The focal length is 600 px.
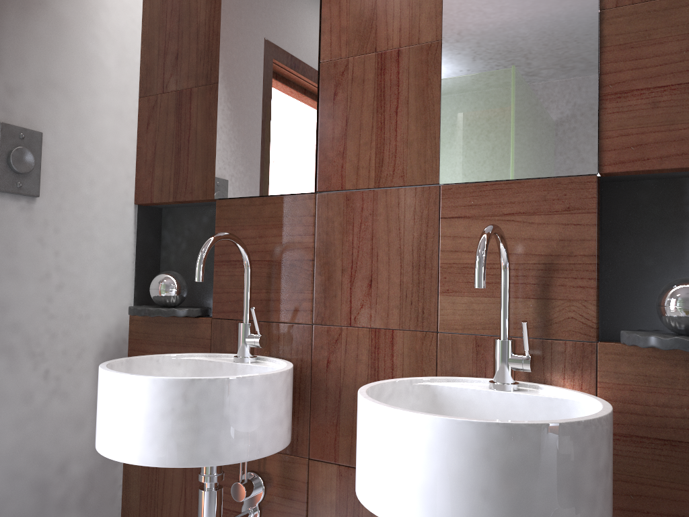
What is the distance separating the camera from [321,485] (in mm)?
1393

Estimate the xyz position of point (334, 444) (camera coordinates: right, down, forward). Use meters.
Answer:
(-0.02, 0.43, 1.38)

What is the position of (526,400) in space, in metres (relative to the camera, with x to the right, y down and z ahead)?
(0.34, 0.26, 1.10)

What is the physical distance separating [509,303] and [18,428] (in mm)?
1191

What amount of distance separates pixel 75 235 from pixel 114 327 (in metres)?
0.29

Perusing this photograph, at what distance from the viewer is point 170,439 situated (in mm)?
1112

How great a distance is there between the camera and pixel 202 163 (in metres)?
1.63

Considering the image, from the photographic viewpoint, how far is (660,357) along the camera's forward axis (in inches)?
42.1

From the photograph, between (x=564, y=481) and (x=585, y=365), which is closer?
(x=564, y=481)

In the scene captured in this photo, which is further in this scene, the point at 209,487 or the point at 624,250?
the point at 209,487

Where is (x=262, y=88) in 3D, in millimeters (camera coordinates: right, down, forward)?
(-212, -438, 1537)

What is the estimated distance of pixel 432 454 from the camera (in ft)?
2.74

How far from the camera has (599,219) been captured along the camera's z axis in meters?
1.20

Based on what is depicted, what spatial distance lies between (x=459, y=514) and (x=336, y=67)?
103 centimetres

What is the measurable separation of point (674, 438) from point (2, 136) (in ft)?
5.09

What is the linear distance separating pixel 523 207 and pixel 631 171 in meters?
0.21

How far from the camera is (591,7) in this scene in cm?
115

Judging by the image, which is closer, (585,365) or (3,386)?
(585,365)

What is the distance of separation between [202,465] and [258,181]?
715mm

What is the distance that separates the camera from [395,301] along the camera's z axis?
133 cm

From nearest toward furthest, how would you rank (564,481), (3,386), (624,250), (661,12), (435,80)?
(564,481) < (661,12) < (624,250) < (435,80) < (3,386)

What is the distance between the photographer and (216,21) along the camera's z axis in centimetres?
163

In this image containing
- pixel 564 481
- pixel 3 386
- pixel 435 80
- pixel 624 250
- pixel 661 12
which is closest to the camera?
pixel 564 481
